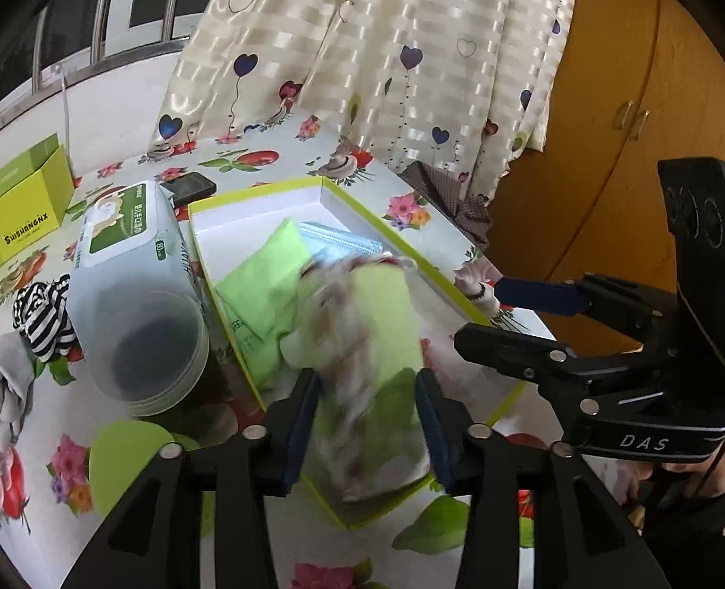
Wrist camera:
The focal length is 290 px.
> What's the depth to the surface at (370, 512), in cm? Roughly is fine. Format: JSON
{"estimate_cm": 10}
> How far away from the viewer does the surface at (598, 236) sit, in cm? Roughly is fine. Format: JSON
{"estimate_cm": 63}
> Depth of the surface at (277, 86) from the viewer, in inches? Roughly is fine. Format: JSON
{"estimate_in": 16}
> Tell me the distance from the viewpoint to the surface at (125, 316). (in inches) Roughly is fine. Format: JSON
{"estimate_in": 4}
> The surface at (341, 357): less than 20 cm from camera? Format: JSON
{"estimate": true}
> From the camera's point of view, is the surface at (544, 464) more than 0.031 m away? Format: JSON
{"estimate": true}
